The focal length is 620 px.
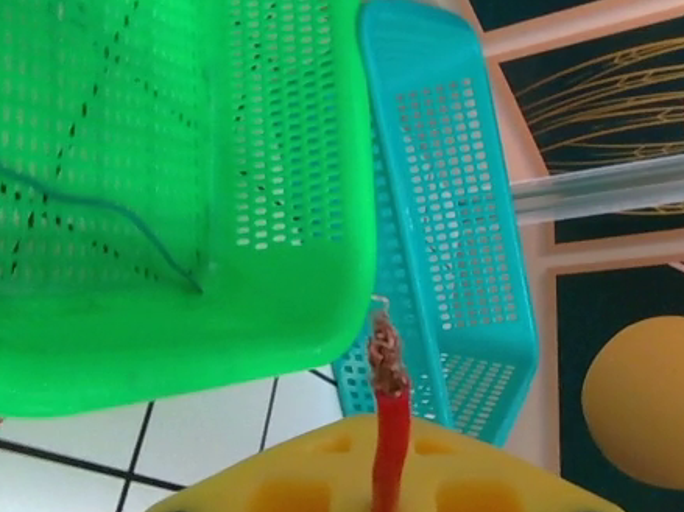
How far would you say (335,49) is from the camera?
1.220 ft

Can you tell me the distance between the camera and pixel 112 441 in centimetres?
31.7

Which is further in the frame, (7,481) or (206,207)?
(206,207)

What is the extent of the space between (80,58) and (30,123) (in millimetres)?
49

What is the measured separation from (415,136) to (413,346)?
0.280 m

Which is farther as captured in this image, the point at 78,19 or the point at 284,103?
the point at 284,103

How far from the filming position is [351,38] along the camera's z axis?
0.371m

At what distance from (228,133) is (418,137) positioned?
284mm

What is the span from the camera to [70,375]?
194 mm

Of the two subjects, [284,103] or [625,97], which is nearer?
[284,103]

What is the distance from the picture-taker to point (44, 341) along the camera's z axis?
0.699 ft

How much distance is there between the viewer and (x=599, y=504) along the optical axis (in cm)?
6.6

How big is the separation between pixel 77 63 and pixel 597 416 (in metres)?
0.593

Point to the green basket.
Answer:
[112, 310]

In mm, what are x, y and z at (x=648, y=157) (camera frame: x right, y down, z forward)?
(363, -116, 703)

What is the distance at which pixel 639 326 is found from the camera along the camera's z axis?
669mm

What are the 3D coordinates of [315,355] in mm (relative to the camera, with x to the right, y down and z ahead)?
(-13, 48, 305)

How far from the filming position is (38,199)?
0.953 feet
